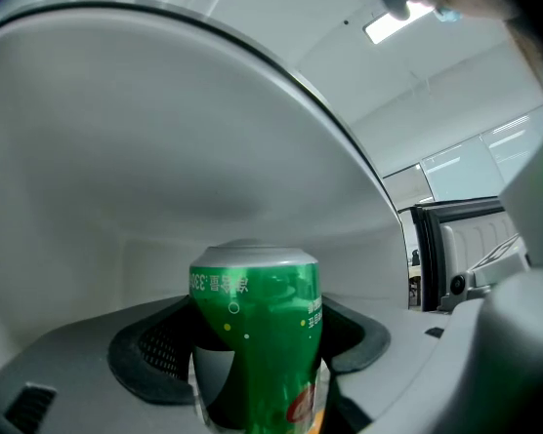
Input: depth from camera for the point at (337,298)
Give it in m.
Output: 0.258 m.
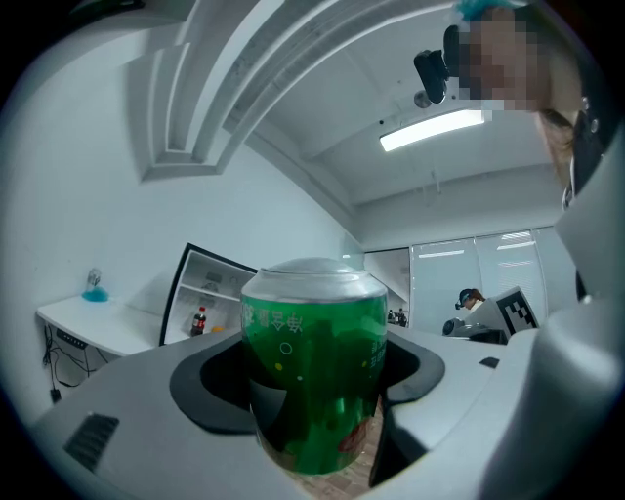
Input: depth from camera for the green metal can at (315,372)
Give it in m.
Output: 0.065 m.
